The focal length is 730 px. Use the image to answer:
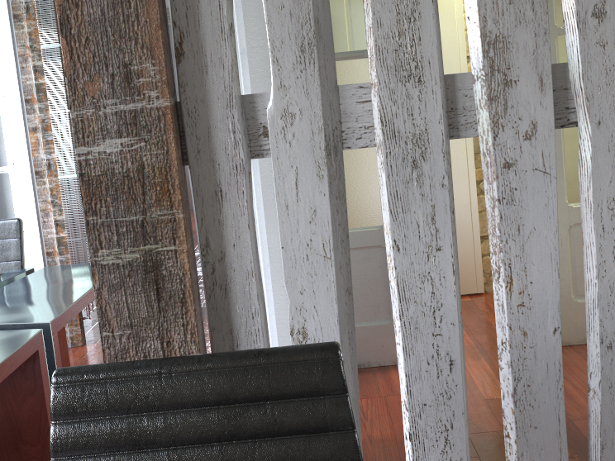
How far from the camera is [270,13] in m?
1.29

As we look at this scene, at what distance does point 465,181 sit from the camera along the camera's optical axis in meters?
4.82

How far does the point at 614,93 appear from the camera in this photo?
4.29 feet

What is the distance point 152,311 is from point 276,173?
335mm

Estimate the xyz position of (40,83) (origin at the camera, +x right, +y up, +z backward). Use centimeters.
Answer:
(-163, 90, -443)

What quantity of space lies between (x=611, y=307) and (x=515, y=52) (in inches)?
20.0

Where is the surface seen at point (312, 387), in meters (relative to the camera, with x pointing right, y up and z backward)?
(0.01, -0.22, -1.04)

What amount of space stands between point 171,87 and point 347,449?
0.68m

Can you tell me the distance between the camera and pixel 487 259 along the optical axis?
16.2 feet

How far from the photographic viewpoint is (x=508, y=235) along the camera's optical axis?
135 cm

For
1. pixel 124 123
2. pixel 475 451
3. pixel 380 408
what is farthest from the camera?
pixel 380 408

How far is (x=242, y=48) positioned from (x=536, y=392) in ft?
3.03

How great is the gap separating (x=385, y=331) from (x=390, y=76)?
8.63ft

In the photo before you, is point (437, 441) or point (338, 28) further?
point (338, 28)

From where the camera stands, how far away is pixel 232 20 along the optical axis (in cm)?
130

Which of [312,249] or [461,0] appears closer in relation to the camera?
[312,249]

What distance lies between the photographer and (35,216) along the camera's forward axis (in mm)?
4559

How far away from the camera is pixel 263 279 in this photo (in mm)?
1680

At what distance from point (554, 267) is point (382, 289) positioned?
2.43m

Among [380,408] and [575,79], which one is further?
[380,408]

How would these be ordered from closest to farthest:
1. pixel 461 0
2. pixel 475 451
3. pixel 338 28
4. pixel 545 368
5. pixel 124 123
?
pixel 124 123
pixel 545 368
pixel 475 451
pixel 338 28
pixel 461 0

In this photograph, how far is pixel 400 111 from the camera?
1315 millimetres

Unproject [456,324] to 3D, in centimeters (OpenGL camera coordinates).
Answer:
(28, -17, -138)
